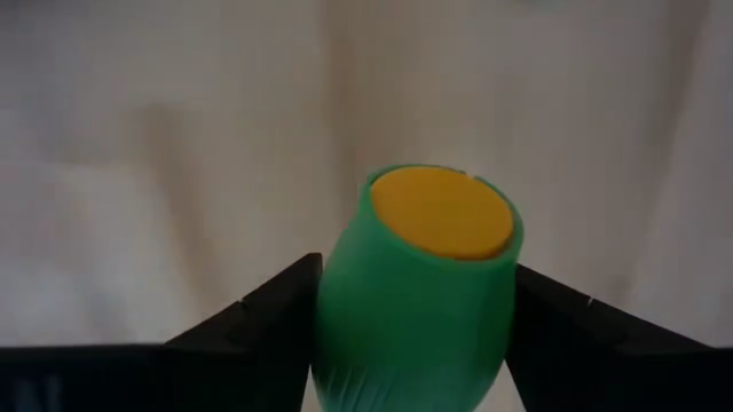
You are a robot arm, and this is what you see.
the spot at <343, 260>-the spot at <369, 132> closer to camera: spot at <343, 260>
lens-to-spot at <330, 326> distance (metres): 0.079
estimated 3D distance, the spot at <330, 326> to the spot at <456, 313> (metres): 0.027
